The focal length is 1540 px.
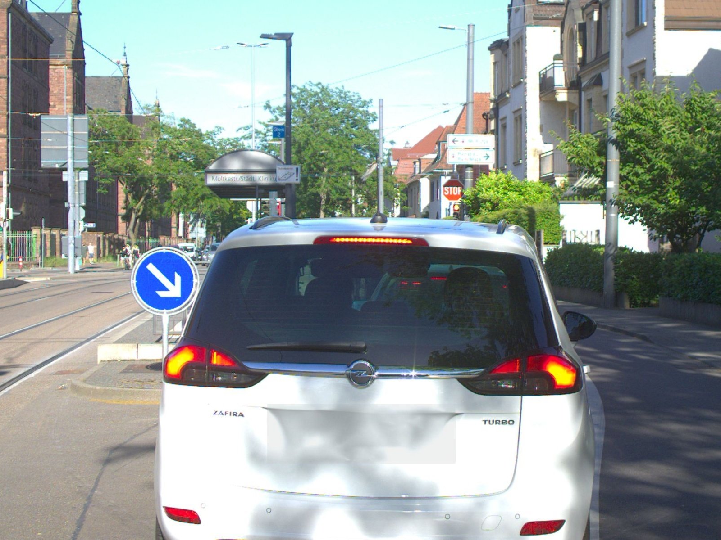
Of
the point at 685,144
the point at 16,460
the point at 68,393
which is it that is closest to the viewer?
the point at 16,460

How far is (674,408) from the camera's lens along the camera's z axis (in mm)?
14867

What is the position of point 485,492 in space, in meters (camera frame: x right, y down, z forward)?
(0.47, 0.83, 5.80)

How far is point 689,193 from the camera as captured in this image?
34.0 metres

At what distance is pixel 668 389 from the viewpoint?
55.0ft

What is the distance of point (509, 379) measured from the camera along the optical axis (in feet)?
19.1

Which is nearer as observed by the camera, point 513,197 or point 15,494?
point 15,494

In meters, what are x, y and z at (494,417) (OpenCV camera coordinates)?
(0.50, 0.55, 5.81)

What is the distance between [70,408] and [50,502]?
17.1ft

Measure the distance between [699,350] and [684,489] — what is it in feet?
42.1

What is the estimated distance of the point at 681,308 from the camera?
30602mm

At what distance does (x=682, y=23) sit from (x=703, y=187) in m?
20.0

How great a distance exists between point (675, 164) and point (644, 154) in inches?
63.4

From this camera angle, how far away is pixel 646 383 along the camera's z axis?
17449mm

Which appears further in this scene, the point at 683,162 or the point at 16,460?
the point at 683,162

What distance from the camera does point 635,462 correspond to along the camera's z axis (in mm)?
11258

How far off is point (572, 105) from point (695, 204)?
3348cm

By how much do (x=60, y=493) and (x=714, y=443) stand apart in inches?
216

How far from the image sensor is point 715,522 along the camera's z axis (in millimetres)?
8796

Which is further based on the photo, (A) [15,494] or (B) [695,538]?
(A) [15,494]

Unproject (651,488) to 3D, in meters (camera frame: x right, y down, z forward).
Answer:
(1.91, 1.42, 10.10)

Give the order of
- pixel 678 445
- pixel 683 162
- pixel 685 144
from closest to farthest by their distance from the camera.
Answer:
pixel 678 445 < pixel 683 162 < pixel 685 144

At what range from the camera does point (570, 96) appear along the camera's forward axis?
6358 centimetres
